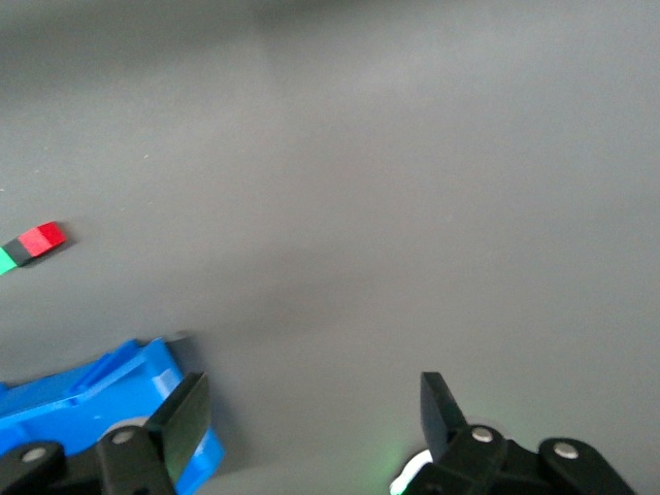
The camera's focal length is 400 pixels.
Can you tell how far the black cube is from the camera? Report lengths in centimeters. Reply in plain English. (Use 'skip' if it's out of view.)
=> It's 59.5 cm away.
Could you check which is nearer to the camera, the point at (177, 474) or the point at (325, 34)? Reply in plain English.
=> The point at (177, 474) is closer.
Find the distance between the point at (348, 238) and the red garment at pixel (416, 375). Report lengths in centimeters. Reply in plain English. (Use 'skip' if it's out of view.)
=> skip
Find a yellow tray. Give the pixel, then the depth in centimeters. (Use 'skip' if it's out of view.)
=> skip
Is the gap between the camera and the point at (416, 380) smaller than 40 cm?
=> No
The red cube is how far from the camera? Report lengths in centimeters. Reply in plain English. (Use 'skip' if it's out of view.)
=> Around 59.1 cm.
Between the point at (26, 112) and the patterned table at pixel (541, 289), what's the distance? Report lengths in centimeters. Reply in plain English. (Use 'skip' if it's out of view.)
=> skip
